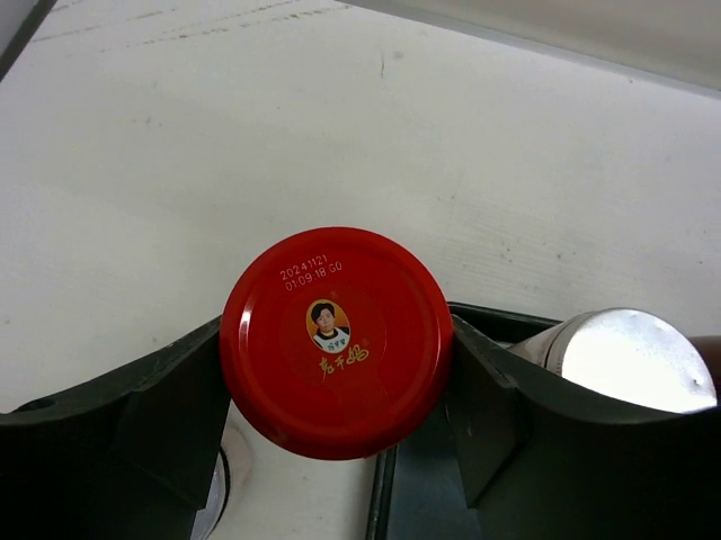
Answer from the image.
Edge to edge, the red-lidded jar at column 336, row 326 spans 6.4 cm.
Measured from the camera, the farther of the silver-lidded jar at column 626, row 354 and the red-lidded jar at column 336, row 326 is the silver-lidded jar.
